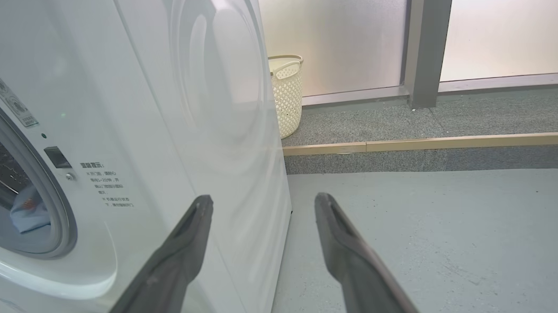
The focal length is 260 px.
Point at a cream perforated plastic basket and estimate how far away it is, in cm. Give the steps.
Pixel: (284, 64)
Opposite edges: (285, 55), (290, 133)
Size in the image = √((290 - 285)² + (133 - 55)²) = 78 px
Actual size ≈ 25.6 cm
Depth = focal length · actual size / size in the image = 260 · 25.6 / 78 = 85.3 cm
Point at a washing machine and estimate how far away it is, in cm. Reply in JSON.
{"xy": [101, 110], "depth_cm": 17.3}
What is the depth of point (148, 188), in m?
0.208
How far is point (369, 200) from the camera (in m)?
0.768
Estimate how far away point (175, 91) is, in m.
0.239
